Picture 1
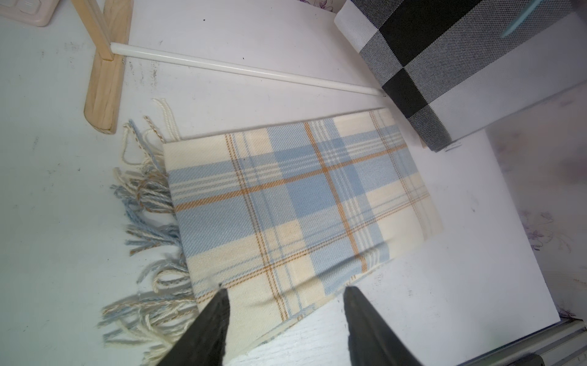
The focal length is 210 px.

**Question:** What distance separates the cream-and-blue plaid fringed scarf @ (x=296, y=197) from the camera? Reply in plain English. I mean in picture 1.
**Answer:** The estimated depth of the cream-and-blue plaid fringed scarf @ (x=296, y=197) from the camera is 307 mm.

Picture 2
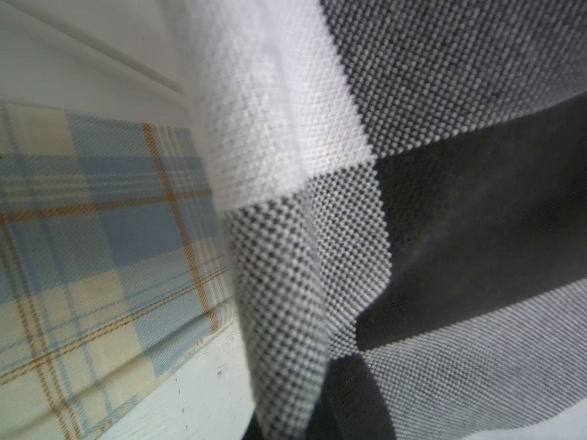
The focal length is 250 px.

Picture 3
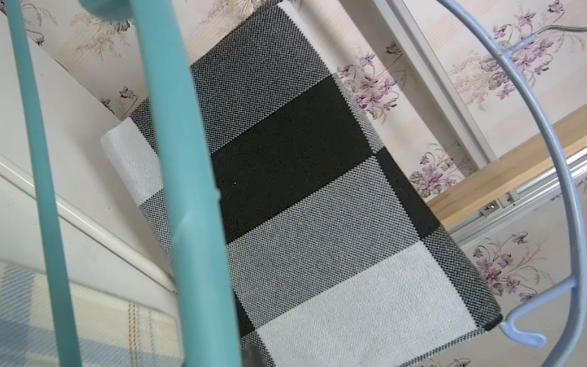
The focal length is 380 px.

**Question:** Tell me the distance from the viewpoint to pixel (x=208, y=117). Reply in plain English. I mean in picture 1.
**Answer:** The distance between the lens and pixel (x=208, y=117) is 310 mm.

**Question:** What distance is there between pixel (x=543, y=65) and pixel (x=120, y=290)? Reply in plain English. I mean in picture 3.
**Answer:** The distance of pixel (x=543, y=65) from pixel (x=120, y=290) is about 683 mm.

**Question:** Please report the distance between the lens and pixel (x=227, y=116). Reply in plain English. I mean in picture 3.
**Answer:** Pixel (x=227, y=116) appears at a camera distance of 369 mm.

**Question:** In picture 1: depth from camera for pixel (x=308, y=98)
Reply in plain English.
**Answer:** Relative to the camera, pixel (x=308, y=98) sits at a depth of 386 mm.

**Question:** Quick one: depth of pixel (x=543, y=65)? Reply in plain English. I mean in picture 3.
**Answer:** The scene depth at pixel (x=543, y=65) is 665 mm.

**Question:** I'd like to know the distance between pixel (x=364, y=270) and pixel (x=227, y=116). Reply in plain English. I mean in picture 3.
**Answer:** The distance from pixel (x=364, y=270) to pixel (x=227, y=116) is 178 mm.

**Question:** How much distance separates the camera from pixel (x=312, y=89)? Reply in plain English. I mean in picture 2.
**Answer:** The distance from the camera to pixel (x=312, y=89) is 64 mm.

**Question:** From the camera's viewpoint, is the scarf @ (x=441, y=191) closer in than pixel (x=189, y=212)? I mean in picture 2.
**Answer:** Yes

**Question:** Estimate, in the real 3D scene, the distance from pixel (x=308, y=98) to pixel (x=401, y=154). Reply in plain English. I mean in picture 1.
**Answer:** Pixel (x=308, y=98) and pixel (x=401, y=154) are 222 mm apart.

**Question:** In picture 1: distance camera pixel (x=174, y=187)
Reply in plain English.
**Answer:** Relative to the camera, pixel (x=174, y=187) sits at a depth of 256 mm.

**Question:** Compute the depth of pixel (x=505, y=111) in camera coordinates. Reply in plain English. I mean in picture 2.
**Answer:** Pixel (x=505, y=111) has a depth from the camera of 68 mm.

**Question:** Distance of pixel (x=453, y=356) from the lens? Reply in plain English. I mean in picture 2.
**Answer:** In camera coordinates, pixel (x=453, y=356) has a depth of 105 mm.

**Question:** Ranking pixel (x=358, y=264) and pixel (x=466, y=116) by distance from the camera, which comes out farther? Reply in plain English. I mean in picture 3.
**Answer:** Comparing how far pixel (x=358, y=264) and pixel (x=466, y=116) are from the camera, the farther is pixel (x=466, y=116).

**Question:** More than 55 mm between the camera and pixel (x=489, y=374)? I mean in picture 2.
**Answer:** Yes

